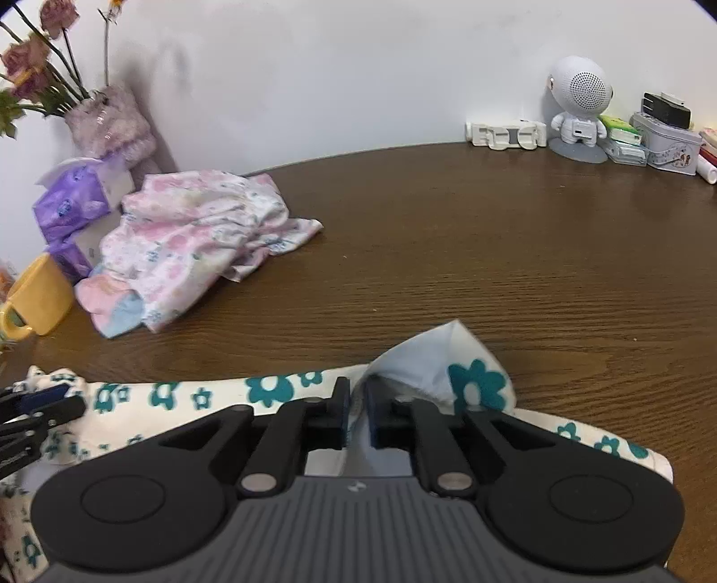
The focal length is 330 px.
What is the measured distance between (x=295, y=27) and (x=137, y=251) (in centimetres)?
34.8

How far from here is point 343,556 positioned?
39mm

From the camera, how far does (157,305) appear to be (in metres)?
0.227

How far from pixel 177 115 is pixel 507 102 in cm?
50.3

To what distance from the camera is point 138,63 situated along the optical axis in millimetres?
353

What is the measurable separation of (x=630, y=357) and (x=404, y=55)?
0.412 metres

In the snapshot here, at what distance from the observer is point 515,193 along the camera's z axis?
0.284 m

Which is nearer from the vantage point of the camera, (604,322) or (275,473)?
(275,473)

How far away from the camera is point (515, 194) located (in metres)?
0.283

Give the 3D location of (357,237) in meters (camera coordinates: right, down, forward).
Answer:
(-0.001, -0.057, 0.280)

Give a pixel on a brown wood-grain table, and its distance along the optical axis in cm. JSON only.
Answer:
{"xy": [493, 251], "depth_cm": 23.3}

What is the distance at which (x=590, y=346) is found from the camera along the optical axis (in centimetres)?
15.9

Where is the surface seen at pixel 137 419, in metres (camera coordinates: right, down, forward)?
(-0.149, 0.077, 0.180)

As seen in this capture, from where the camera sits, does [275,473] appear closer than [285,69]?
Yes

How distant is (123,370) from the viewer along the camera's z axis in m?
0.227

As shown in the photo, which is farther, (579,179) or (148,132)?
(148,132)

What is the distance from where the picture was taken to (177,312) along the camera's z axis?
23.9 centimetres

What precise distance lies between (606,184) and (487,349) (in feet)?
0.876
